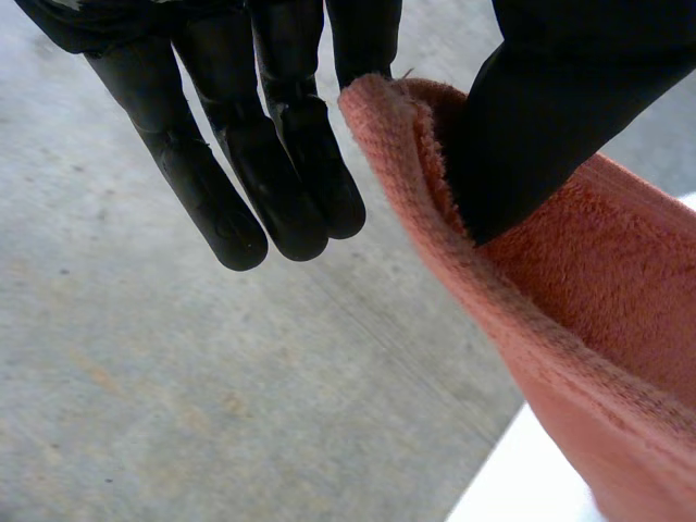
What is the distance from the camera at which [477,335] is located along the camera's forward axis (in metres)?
0.800

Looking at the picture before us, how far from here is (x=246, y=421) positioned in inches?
27.04

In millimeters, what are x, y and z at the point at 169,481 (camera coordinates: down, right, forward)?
(332, -275, 648)

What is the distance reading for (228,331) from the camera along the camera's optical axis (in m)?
0.704

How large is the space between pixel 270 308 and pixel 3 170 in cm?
47.2

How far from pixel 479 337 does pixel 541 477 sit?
252 millimetres

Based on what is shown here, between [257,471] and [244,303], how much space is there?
269 mm

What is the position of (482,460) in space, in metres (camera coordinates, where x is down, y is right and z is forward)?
(0.353, 0.240, 0.763)

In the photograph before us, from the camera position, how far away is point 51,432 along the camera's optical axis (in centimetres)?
62.6

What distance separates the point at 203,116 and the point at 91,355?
438mm

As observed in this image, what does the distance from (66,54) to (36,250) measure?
339 mm

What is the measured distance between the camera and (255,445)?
2.244 ft

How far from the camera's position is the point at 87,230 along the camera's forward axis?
68.1 cm

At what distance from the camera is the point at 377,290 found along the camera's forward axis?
772 mm

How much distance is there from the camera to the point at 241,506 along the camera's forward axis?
26.18 inches

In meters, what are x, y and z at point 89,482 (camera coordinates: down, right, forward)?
(0.322, -0.383, 0.625)

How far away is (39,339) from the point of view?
0.641 meters

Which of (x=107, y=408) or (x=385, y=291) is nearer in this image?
(x=107, y=408)

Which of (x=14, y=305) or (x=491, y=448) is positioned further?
(x=491, y=448)

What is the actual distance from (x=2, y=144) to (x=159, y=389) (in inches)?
18.30
